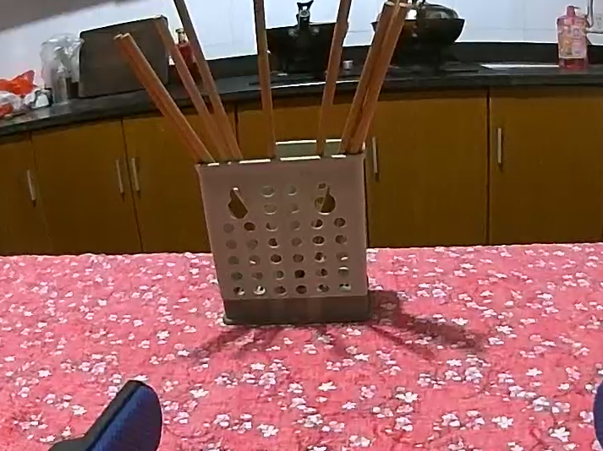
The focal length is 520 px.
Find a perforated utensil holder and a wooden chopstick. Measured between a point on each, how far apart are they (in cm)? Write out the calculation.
Perforated utensil holder: pixel (283, 222), depth ≈ 40.5 cm
Wooden chopstick: pixel (128, 47), depth ≈ 31.7 cm
Difference in the image plane ≈ 15.6 cm
Depth difference = 40.5 − 31.7 = 8.8 cm
Total distance = √(difference in the image plane² + depth difference²) = √(15.6² + 8.8²) = 17.9 cm
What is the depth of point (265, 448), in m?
0.289
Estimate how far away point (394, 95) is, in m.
1.494
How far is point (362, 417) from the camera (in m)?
0.316
